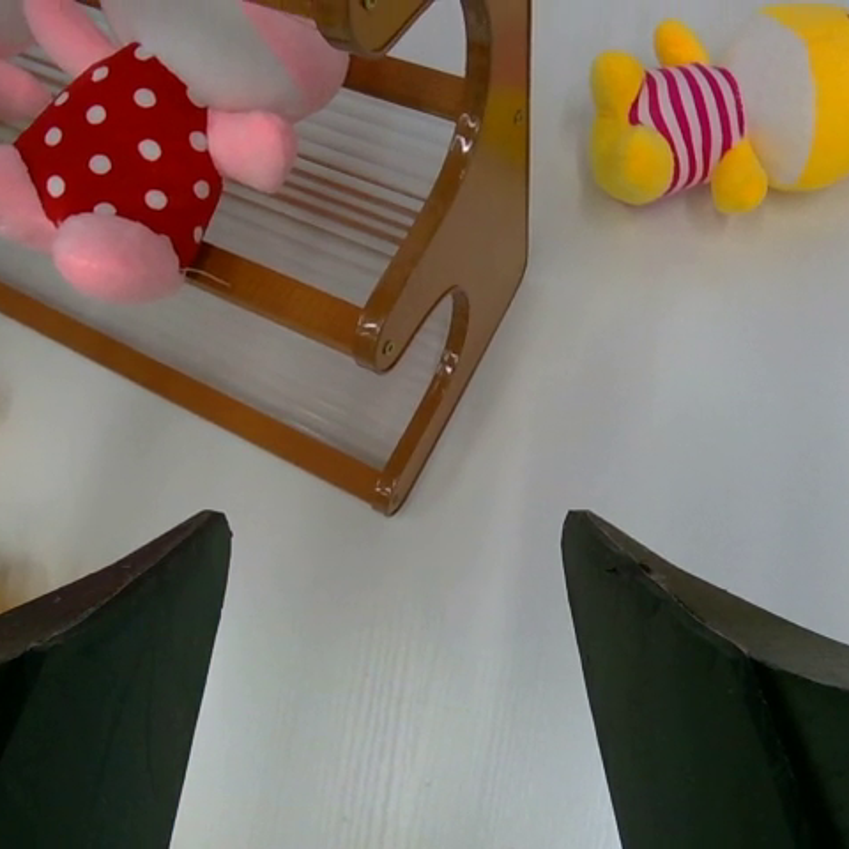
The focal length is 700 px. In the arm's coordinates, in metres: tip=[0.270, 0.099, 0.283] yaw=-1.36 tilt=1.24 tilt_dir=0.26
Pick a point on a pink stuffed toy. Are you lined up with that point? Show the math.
Pink stuffed toy: pixel (112, 184)
Where the gripper would land if lowered straight down: (473, 631)
Gap right in the picture ≈ -0.119 m
Gap up in the picture ≈ 0.148 m
Picture right, in the arm's axes = (cos(yaw), sin(yaw)) = (cos(-1.36), sin(-1.36)) = (0.209, -0.978)
Picture up, in the arm's axes = (-sin(yaw), cos(yaw)) = (0.978, 0.209)
Move = gap right · picture right + gap up · picture up = -0.119 · (0.209, -0.978) + 0.148 · (0.978, 0.209) = (0.120, 0.147) m
New position = tip + move = (0.270, 0.099) + (0.120, 0.147) = (0.390, 0.246) m
Length of the move = √(0.120² + 0.147²) = 0.190 m
Lined up (within 0.02 m)? 0.190 ≥ 0.02, so no
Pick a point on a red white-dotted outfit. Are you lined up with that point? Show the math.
Red white-dotted outfit: pixel (119, 145)
Where the gripper would land if lowered straight down: (473, 631)
Gap right in the picture ≈ -0.115 m
Gap up in the picture ≈ 0.163 m
Picture right, in the arm's axes = (cos(yaw), sin(yaw)) = (cos(-1.36), sin(-1.36)) = (0.209, -0.978)
Picture up, in the arm's axes = (-sin(yaw), cos(yaw)) = (0.978, 0.209)
Move = gap right · picture right + gap up · picture up = -0.115 · (0.209, -0.978) + 0.163 · (0.978, 0.209) = (0.135, 0.147) m
New position = tip + move = (0.270, 0.099) + (0.135, 0.147) = (0.405, 0.246) m
Length of the move = √(0.135² + 0.147²) = 0.200 m
Lined up (within 0.02 m)? 0.200 ≥ 0.02, so no
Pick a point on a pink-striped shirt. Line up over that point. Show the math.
Pink-striped shirt: pixel (688, 101)
Where the gripper would land if lowered straight down: (473, 631)
Gap right in the picture ≈ 0.143 m
Gap up in the picture ≈ 0.292 m
Picture right, in the arm's axes = (cos(yaw), sin(yaw)) = (cos(-1.36), sin(-1.36)) = (0.209, -0.978)
Picture up, in the arm's axes = (-sin(yaw), cos(yaw)) = (0.978, 0.209)
Move = gap right · picture right + gap up · picture up = 0.143 · (0.209, -0.978) + 0.292 · (0.978, 0.209) = (0.315, -0.079) m
New position = tip + move = (0.270, 0.099) + (0.315, -0.079) = (0.585, 0.020) m
Length of the move = √(0.315² + (-0.079)²) = 0.325 m
Lined up before the move (within 0.02 m)? 0.325 ≥ 0.02, so no
